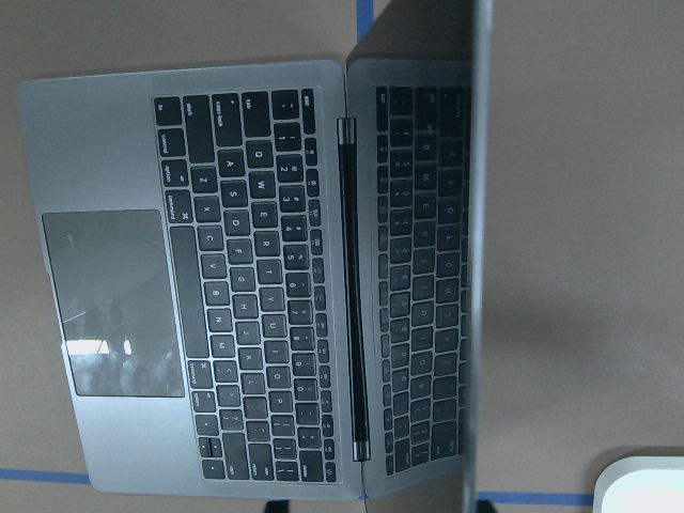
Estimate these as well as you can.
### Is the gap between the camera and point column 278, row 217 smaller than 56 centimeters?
yes

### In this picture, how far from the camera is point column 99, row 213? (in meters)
Roughly 0.322 meters.

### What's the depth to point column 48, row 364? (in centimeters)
I'd estimate 36.1 centimeters.

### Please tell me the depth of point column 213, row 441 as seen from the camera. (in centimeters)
Estimated at 35.2 centimeters.

